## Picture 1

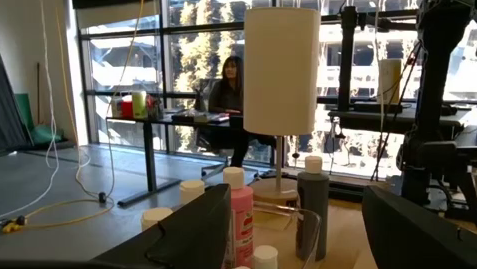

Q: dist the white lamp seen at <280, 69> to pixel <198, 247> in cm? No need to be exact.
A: 58
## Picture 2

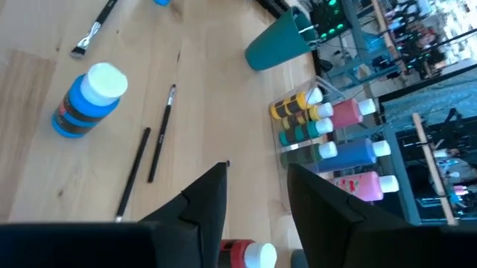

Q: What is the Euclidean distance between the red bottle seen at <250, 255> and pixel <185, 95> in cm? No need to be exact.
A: 23
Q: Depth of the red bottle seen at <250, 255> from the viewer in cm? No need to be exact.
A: 24
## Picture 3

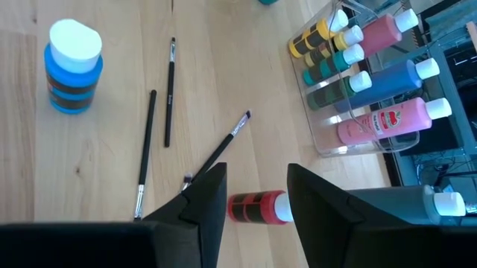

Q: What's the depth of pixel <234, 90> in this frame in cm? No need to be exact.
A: 34
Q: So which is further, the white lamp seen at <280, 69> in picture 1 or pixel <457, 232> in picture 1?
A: white lamp seen at <280, 69> in picture 1
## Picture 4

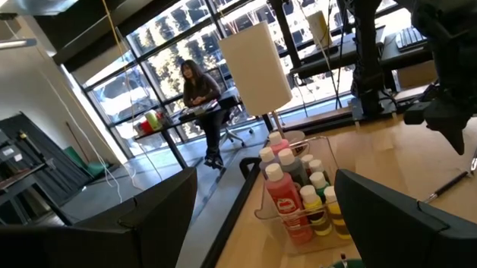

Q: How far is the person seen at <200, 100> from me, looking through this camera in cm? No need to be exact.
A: 278
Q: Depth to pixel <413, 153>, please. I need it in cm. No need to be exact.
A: 56
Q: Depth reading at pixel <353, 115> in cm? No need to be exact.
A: 81
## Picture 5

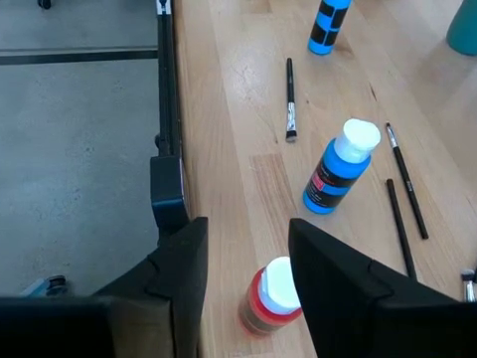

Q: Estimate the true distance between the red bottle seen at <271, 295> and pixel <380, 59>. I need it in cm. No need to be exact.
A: 40
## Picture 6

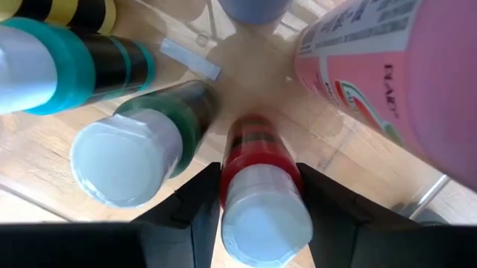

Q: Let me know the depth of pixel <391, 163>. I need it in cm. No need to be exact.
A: 16
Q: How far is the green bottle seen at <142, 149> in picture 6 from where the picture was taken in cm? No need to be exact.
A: 6
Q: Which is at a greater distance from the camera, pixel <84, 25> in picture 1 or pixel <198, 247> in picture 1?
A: pixel <84, 25> in picture 1
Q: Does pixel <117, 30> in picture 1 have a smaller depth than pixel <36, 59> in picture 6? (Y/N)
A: N
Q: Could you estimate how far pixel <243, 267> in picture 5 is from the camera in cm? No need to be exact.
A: 27
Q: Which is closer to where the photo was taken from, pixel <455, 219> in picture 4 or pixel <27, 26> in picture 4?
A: pixel <455, 219> in picture 4
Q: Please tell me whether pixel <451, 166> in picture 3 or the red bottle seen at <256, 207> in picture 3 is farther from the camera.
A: pixel <451, 166> in picture 3
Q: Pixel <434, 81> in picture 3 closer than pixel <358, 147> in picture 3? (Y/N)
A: N
